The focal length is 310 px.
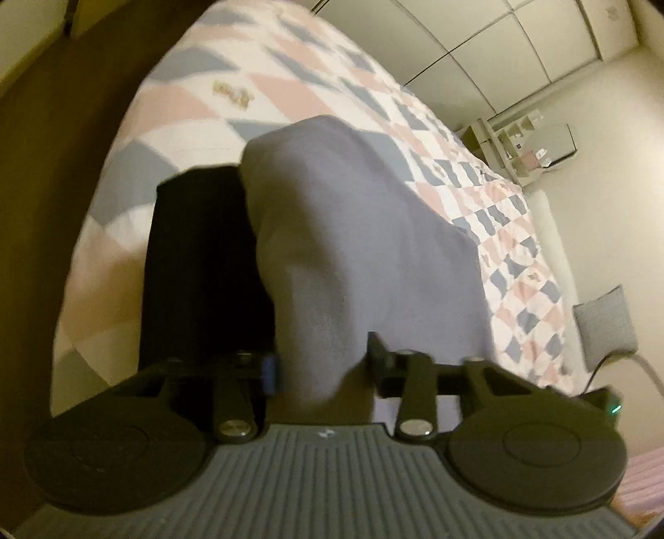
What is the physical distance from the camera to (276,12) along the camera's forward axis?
0.693m

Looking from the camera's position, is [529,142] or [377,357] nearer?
[377,357]

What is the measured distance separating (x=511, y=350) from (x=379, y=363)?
3.485 ft

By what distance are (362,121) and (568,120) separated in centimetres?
236.2

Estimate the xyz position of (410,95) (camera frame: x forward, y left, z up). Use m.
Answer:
(1.158, -0.363, 0.737)

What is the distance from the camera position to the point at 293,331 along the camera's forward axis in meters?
0.120

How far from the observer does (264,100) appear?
48.5 centimetres

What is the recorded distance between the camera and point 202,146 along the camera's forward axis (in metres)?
0.382

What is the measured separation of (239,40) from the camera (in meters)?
0.509

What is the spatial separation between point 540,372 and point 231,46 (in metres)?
1.597

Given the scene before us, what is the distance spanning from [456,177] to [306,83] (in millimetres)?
785

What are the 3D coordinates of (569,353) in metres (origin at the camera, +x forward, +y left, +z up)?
(1.352, -1.436, -0.520)

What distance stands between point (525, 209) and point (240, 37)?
1.727m

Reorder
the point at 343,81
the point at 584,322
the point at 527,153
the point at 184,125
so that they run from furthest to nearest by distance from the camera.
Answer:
the point at 527,153
the point at 584,322
the point at 343,81
the point at 184,125

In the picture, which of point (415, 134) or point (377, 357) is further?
point (415, 134)

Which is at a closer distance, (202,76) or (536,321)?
(202,76)

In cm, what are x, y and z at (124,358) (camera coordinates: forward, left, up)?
(25.6, 20.5, -9.5)

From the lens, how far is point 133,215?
30.3 centimetres

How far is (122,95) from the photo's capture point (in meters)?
0.890

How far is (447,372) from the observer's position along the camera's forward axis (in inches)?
3.57

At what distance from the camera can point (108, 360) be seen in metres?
0.247

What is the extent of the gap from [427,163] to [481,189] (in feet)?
1.865

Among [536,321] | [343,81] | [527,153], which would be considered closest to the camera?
[343,81]
